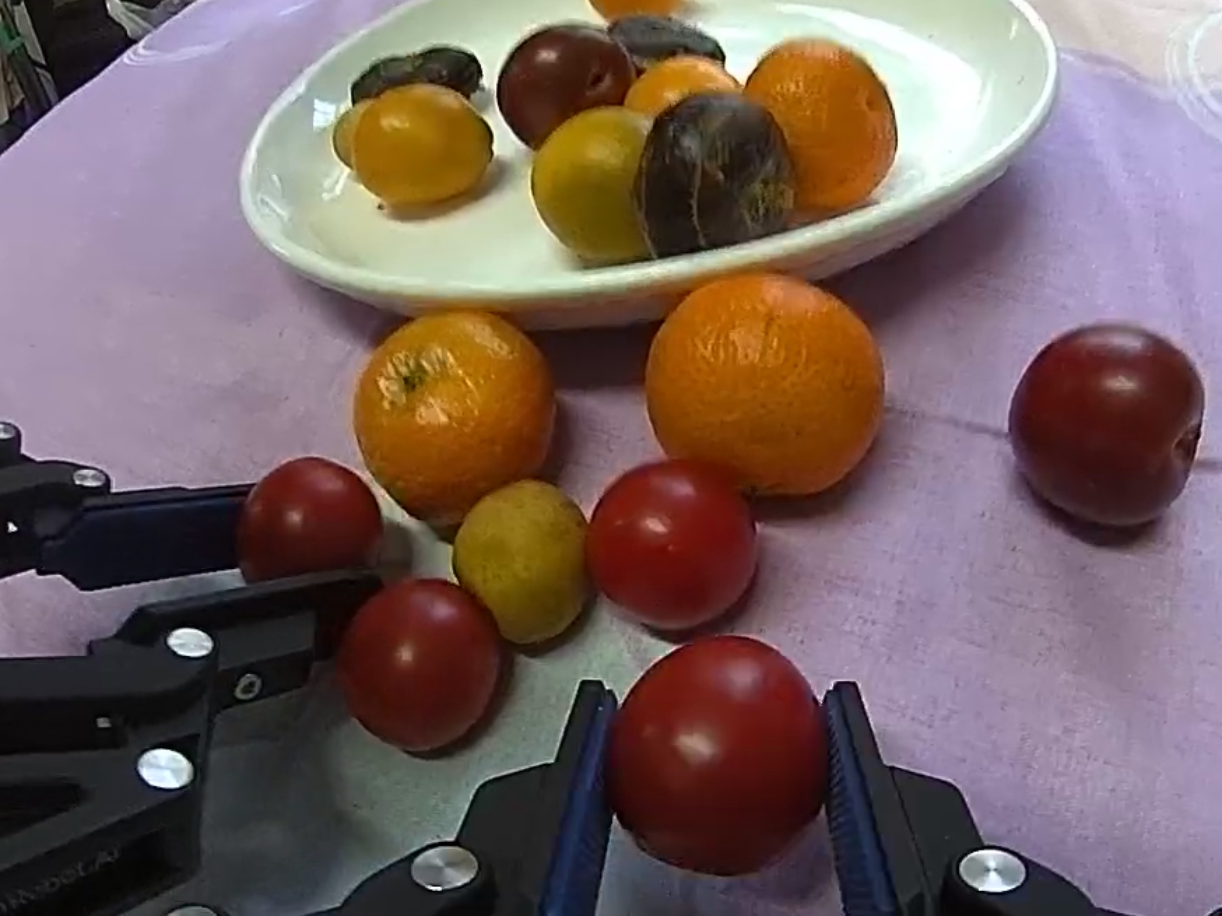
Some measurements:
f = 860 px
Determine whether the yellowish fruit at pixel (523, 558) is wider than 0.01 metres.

Yes

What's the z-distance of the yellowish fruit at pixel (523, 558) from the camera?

It's about 0.147 metres away.

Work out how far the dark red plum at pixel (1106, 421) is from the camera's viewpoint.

I'd say 0.143 metres.

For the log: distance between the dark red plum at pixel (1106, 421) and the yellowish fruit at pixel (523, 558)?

Close to 0.106 metres.

